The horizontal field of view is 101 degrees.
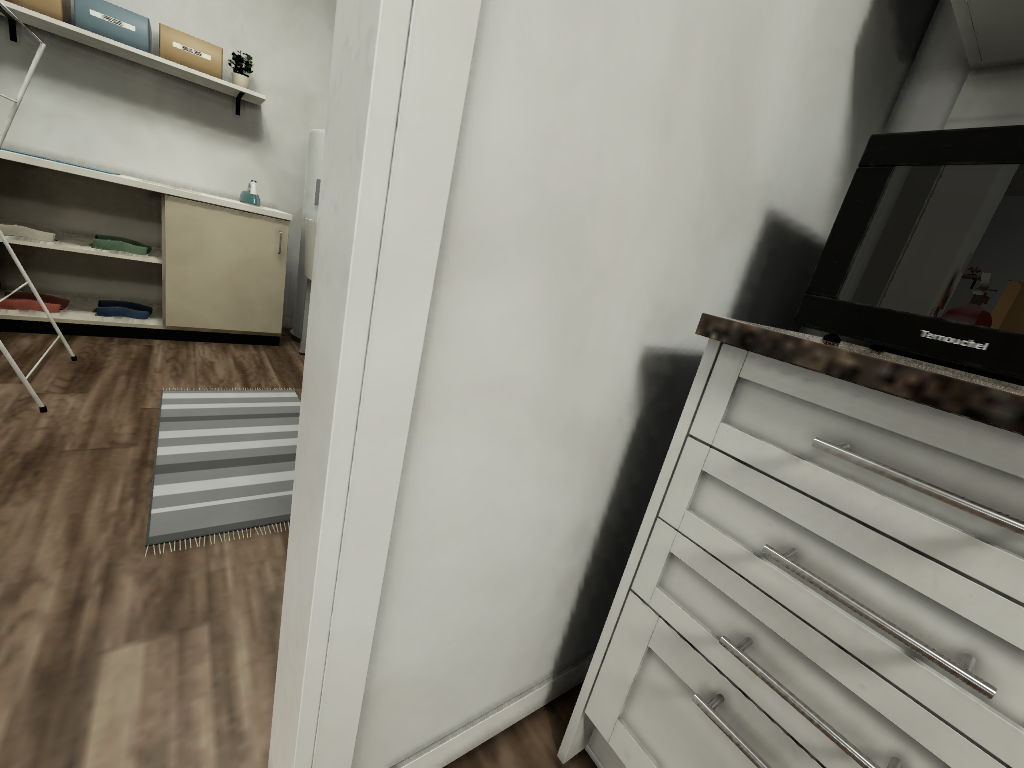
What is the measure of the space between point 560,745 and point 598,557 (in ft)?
1.315

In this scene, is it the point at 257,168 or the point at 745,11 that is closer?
the point at 745,11

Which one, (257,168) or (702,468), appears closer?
(702,468)

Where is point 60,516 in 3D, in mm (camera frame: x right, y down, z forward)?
(-1215, 357, 1148)

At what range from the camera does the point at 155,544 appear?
1.126 meters

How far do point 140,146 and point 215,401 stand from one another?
1.845 metres

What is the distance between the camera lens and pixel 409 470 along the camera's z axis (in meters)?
0.520

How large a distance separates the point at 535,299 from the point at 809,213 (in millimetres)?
699

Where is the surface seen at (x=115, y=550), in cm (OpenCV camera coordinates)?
(-101.0, 42.4, 108.6)

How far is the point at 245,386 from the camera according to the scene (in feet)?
7.141

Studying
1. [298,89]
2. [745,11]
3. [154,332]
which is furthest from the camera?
[298,89]

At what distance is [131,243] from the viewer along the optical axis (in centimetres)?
243.5

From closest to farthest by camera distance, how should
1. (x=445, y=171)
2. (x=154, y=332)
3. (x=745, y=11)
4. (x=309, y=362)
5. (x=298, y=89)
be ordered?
1. (x=445, y=171)
2. (x=309, y=362)
3. (x=745, y=11)
4. (x=154, y=332)
5. (x=298, y=89)

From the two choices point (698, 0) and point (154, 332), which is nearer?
point (698, 0)

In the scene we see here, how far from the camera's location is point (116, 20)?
2163 millimetres

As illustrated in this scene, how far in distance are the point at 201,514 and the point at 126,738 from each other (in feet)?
2.056

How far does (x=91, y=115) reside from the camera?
2.402 meters

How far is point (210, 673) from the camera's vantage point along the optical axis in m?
0.863

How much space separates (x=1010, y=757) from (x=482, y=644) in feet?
2.069

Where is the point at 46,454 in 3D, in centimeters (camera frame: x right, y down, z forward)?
(-149.1, 22.6, 136.5)

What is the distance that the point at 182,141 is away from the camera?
2.651 meters

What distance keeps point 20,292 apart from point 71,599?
91.62 inches

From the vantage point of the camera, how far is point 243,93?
2.546 meters
